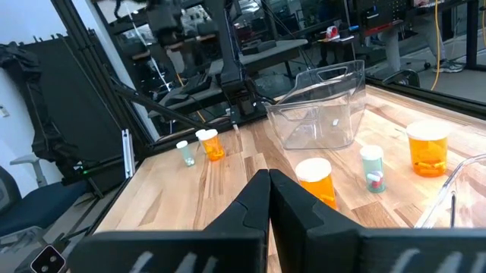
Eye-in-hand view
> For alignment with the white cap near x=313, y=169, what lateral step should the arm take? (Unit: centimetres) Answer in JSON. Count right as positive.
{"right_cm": 7.3}
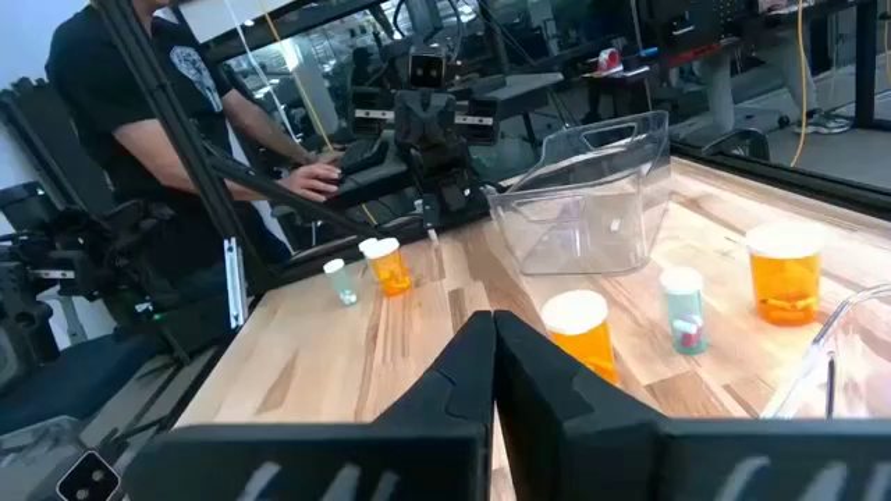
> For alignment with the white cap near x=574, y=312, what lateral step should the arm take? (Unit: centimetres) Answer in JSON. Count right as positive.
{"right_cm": 7.3}
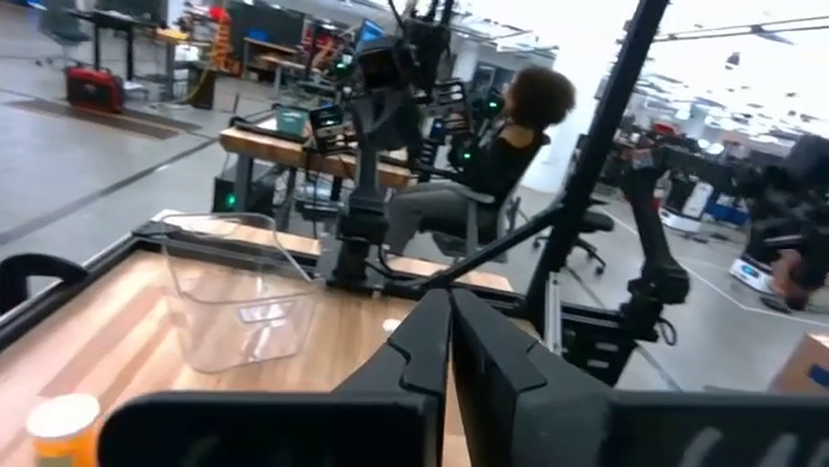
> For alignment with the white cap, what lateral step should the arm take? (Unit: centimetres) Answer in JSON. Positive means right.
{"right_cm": -29.8}
